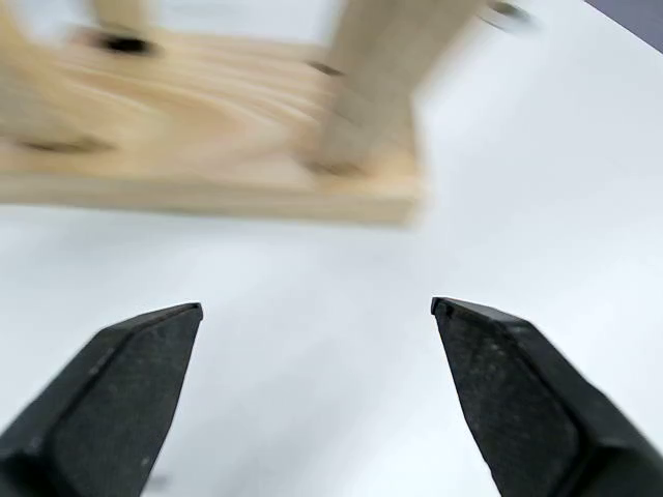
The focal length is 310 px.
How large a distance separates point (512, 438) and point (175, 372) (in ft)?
0.268

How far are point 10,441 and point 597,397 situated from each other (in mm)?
98

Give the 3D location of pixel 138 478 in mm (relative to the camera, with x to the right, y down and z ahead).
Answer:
(-41, 44, 67)

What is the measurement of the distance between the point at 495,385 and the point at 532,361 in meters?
0.012

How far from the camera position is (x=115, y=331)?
67mm

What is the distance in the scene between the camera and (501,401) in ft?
0.217

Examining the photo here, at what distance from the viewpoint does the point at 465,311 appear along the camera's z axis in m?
0.082

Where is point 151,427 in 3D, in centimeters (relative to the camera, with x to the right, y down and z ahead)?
(-4.1, 3.5, 7.3)

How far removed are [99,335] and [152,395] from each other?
1.8 centimetres

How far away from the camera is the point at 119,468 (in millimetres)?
62

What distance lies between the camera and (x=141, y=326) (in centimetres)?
7.1

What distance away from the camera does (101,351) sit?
62 mm

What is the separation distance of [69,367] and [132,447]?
0.84 inches

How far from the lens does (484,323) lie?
73 mm

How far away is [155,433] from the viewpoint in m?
0.075

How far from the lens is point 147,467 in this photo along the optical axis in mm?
71

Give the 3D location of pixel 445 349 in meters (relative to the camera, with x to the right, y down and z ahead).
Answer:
(0.036, 0.023, 0.095)
